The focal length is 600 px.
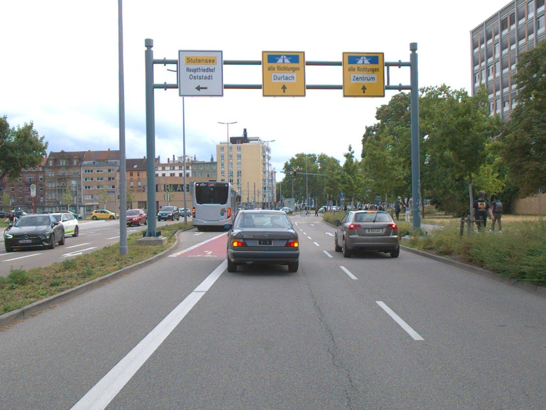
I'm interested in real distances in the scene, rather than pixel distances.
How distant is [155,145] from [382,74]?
9.49 metres

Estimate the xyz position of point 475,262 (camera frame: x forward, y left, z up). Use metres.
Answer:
(15.01, -5.18, -1.41)

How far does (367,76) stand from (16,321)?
1886 centimetres

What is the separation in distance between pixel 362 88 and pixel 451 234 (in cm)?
761

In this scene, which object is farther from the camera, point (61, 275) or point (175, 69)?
point (175, 69)

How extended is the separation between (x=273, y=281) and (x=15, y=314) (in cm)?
557

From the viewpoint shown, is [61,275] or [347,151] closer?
[61,275]

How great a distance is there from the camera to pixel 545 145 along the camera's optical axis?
35979 millimetres

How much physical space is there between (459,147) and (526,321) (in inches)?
387

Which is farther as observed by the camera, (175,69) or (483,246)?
(175,69)

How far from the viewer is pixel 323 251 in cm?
2073

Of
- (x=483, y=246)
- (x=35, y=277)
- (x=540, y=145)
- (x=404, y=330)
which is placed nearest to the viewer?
(x=404, y=330)

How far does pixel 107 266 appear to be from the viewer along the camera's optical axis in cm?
1451

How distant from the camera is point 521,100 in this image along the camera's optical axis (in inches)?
1557

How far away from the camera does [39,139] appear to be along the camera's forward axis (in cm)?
6213

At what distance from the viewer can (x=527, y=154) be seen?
37347mm

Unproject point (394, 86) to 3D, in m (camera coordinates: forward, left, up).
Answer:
(24.29, -4.98, 4.62)

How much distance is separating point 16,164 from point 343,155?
36677 mm

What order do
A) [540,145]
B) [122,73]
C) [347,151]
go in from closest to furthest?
[122,73] < [540,145] < [347,151]

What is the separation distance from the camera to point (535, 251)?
1128 cm

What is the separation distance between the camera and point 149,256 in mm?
17110

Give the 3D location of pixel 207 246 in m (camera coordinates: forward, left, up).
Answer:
(23.52, 2.54, -1.56)

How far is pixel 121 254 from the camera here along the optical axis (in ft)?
60.1
